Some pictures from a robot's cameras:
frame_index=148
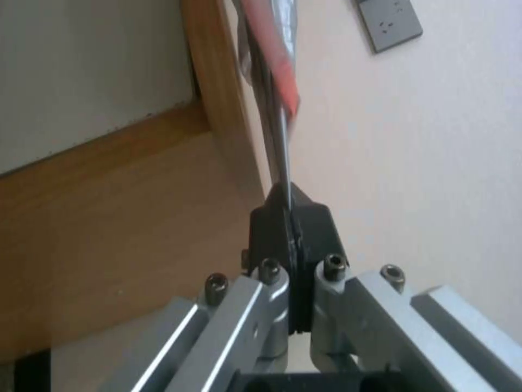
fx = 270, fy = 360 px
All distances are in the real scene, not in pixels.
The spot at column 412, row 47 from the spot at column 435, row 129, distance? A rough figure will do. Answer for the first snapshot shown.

around 13 cm

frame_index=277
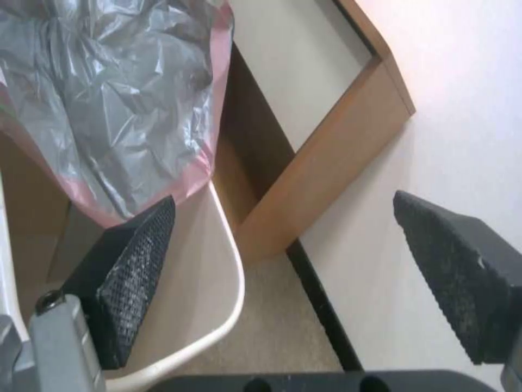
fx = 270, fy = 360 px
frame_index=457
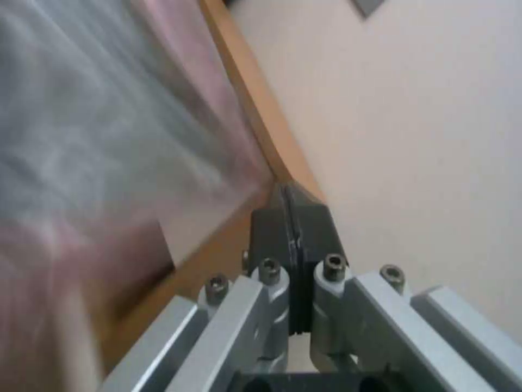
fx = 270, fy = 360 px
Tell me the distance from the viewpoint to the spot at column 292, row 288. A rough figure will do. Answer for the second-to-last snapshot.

around 74 cm

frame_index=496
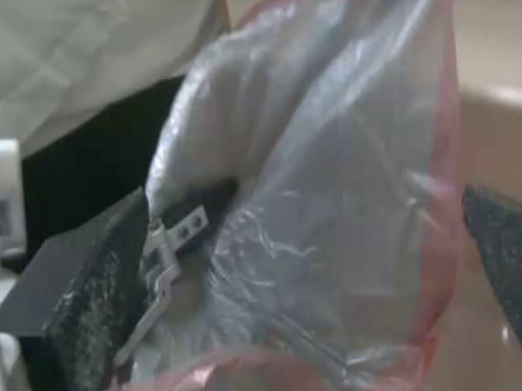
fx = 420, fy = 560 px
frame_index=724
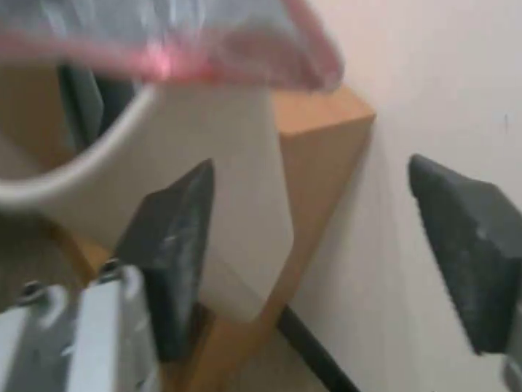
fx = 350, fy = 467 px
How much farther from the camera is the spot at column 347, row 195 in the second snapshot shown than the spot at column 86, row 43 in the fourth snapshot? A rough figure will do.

27 cm

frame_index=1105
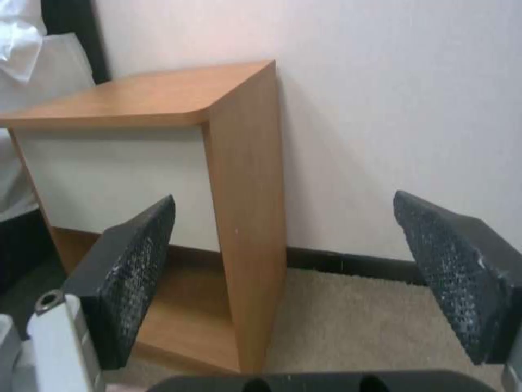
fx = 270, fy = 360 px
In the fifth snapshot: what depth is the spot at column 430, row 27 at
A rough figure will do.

around 57 cm

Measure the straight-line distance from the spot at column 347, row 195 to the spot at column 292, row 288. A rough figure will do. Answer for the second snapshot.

around 25 cm

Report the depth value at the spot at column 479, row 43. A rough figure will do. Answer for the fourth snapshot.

around 35 cm

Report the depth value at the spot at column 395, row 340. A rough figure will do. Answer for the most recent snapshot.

around 59 cm

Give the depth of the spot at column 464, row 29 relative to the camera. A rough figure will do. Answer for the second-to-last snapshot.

around 54 cm

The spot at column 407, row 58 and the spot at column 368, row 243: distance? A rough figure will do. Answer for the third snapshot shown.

around 30 cm

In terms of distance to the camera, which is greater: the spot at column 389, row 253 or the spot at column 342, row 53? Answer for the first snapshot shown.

the spot at column 342, row 53

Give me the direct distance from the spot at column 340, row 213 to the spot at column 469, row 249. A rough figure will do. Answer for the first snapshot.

around 19 cm

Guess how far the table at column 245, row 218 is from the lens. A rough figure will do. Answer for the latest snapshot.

around 46 cm

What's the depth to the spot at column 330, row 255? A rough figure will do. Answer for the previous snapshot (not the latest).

around 75 cm

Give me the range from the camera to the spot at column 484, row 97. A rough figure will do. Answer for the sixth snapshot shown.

around 52 cm

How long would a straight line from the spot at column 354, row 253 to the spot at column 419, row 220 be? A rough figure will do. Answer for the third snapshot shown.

around 14 cm

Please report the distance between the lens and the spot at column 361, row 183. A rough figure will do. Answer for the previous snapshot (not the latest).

around 68 cm

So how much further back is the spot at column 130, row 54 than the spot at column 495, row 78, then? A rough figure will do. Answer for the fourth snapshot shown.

around 18 cm

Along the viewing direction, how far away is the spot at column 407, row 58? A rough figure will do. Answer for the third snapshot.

around 55 cm

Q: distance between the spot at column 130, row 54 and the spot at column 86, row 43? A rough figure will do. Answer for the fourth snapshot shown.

around 9 cm

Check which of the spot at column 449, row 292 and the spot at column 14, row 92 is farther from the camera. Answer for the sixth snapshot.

the spot at column 14, row 92

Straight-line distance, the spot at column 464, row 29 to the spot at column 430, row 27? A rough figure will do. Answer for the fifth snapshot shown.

around 5 cm

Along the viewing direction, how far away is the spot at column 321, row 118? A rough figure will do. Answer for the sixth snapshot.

around 62 cm

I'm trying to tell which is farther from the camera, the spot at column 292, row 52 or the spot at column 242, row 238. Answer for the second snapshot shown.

the spot at column 242, row 238

